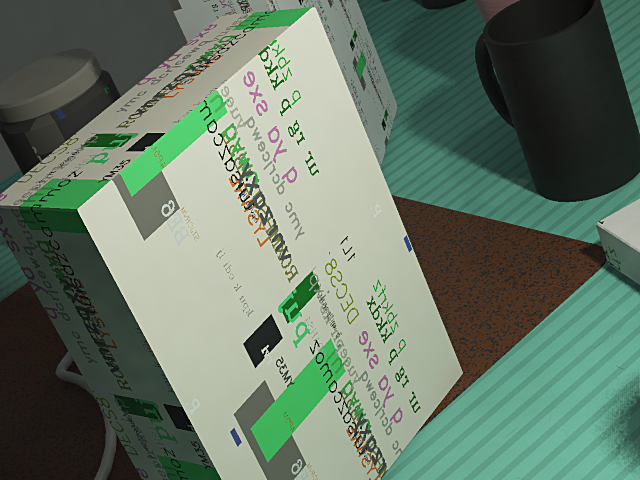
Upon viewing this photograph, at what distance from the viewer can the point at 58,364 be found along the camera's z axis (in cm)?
85.8

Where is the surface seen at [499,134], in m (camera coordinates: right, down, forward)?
(0.119, -0.070, 0.901)

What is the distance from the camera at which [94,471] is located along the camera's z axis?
74.2 cm

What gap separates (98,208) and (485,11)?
422 millimetres

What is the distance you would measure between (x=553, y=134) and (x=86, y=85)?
1.072 feet

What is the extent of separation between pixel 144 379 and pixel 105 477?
0.635 feet

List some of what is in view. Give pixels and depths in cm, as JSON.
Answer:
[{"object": "mug", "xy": [561, 96], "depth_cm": 75.8}]

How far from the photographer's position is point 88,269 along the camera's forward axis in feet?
1.720

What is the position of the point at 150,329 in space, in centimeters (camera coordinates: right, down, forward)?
(-6.6, 3.5, 53.2)

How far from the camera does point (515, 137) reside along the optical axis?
2.917 ft

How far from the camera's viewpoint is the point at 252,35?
59.3 centimetres

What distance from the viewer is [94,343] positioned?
1.830 feet

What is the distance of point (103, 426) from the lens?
777 millimetres

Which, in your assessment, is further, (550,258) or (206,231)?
(550,258)

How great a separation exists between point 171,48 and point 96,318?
11.220 ft

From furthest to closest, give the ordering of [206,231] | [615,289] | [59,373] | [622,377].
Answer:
[59,373] > [615,289] > [622,377] > [206,231]

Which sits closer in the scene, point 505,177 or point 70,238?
point 70,238

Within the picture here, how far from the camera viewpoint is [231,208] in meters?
0.562
